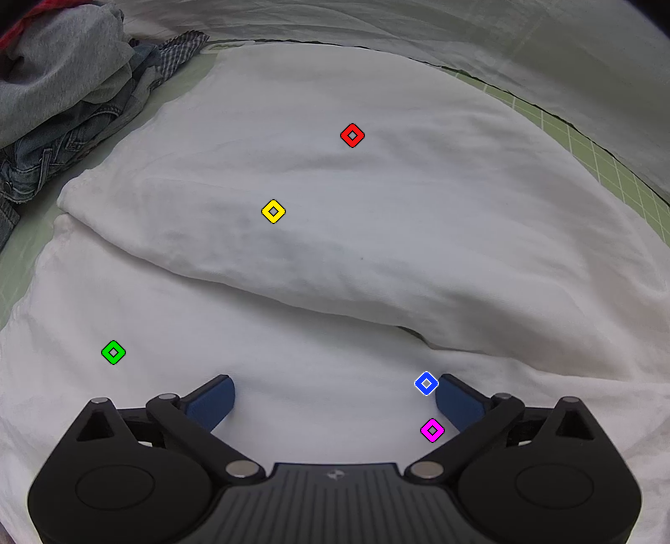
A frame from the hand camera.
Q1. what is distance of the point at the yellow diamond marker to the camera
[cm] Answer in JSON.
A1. {"result_cm": 15.3}

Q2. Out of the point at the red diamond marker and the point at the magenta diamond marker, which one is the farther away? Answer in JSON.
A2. {"result": "point at the red diamond marker"}

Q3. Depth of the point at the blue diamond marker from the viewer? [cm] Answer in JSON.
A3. {"result_cm": 14.9}

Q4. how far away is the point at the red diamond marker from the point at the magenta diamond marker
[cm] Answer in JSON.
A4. {"result_cm": 21.1}

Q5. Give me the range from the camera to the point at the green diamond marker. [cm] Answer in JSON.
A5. {"result_cm": 15.6}

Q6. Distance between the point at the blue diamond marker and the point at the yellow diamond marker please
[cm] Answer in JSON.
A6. {"result_cm": 11.6}

